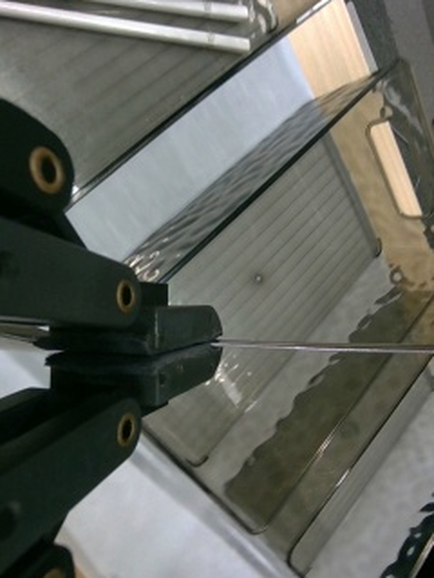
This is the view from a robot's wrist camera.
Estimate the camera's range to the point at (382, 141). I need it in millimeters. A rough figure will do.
296
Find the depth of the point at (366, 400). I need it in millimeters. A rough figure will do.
287
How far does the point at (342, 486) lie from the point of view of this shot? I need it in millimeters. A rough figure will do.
371
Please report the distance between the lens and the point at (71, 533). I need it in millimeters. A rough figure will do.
236
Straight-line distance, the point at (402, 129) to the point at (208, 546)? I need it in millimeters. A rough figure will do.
340
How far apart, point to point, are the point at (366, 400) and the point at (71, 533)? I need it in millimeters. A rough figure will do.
220
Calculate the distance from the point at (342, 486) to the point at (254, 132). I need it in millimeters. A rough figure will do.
330
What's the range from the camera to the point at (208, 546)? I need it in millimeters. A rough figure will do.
293
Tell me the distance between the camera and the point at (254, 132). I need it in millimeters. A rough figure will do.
283
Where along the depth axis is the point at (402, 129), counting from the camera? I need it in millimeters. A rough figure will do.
277
